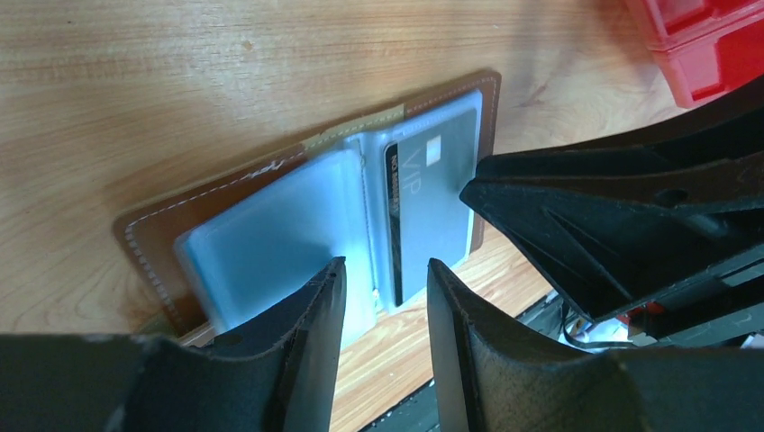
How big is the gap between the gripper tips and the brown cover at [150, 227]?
0.079 m.
